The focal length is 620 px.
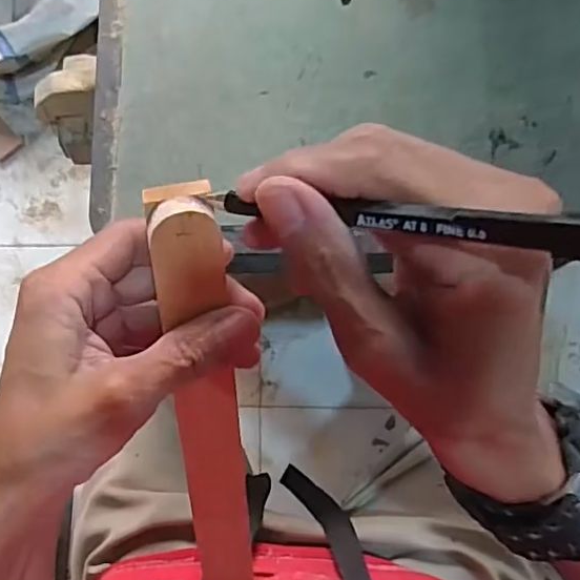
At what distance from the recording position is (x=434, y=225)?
0.554ft

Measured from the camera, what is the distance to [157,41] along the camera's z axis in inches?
19.30

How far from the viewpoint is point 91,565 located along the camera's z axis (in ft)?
1.584

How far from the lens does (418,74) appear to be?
0.500 meters

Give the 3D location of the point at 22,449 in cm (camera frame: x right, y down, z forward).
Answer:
(-9.4, 5.5, 19.5)

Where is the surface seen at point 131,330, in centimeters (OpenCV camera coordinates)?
(-6.9, 1.8, 25.4)

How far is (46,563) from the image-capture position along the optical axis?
233 millimetres

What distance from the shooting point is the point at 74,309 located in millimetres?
212

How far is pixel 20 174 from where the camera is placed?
1151 millimetres

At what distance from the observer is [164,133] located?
467 mm

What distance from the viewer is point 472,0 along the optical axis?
52.3 centimetres

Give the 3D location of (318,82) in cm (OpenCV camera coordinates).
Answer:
(1.1, -14.7, 49.4)
